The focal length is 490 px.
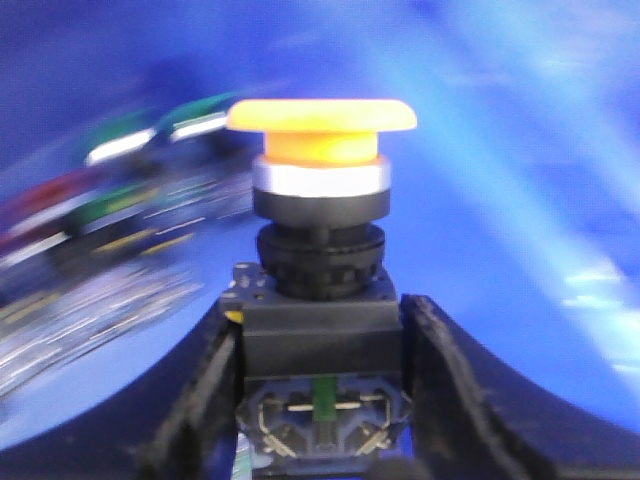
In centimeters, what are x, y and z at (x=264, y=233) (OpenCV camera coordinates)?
(-1.2, 0.3, 10.3)

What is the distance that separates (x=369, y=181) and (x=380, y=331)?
0.030 meters

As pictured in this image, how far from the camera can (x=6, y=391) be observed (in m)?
0.256

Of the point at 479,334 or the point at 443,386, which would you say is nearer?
the point at 443,386

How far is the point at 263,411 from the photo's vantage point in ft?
0.321

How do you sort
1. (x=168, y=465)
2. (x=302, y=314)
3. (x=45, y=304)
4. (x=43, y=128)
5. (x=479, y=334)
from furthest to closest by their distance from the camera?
(x=43, y=128)
(x=45, y=304)
(x=479, y=334)
(x=302, y=314)
(x=168, y=465)

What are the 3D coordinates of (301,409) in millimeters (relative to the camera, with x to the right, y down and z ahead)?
(-4, 38, 98)

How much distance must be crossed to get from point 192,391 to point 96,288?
0.223 meters

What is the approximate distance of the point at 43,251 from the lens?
26.6 cm

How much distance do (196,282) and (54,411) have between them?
0.325 feet

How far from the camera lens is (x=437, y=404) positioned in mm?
85

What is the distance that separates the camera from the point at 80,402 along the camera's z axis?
0.880 ft

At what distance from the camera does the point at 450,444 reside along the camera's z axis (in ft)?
0.259

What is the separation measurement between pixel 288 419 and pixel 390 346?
0.082ft

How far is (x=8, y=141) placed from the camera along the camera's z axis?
0.910 feet

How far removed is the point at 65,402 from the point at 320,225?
0.243 m

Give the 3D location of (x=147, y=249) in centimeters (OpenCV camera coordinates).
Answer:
(-10.0, 1.8, 28.4)

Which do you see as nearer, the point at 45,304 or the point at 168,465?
the point at 168,465

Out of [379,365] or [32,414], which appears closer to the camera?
[379,365]

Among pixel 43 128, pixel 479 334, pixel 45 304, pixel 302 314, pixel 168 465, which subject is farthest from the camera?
pixel 43 128

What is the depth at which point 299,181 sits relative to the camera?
3.62 inches

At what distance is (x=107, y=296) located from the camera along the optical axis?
273mm
